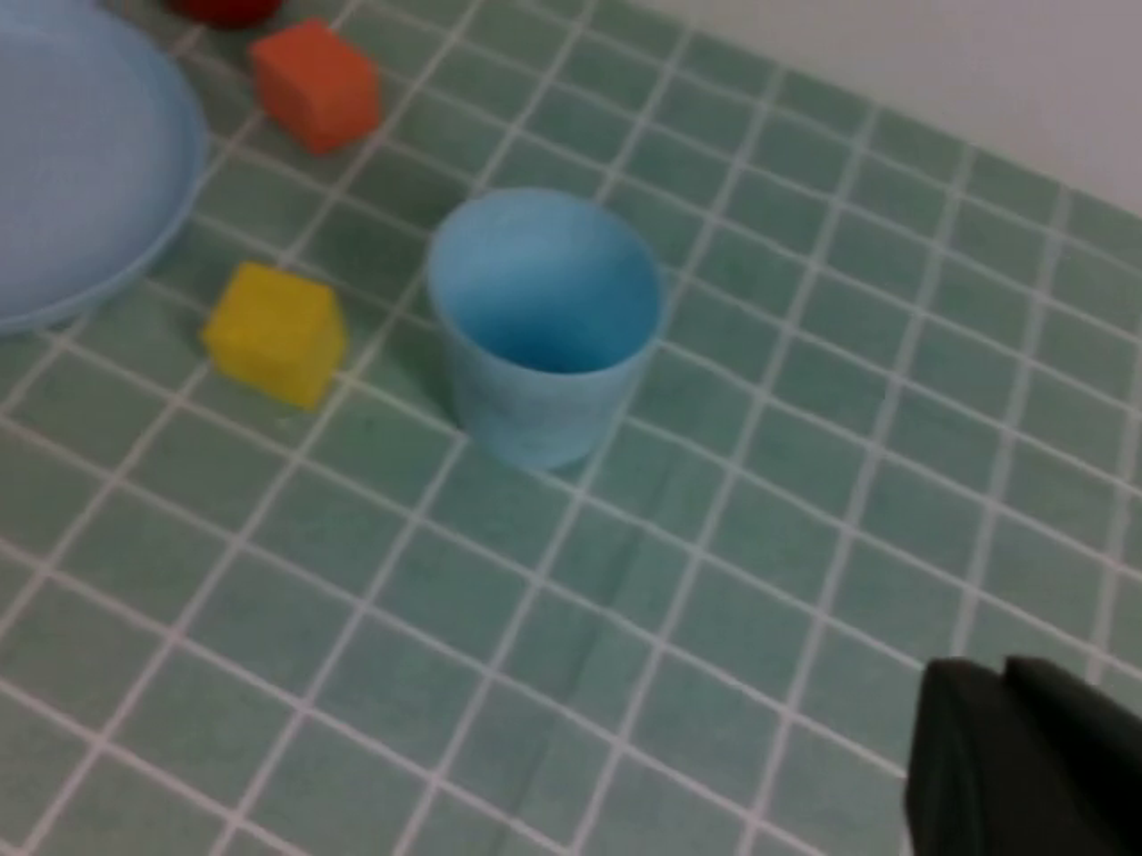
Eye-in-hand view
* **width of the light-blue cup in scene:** 7 cm
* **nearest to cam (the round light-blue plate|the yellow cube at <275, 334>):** the yellow cube
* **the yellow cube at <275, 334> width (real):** 5 cm
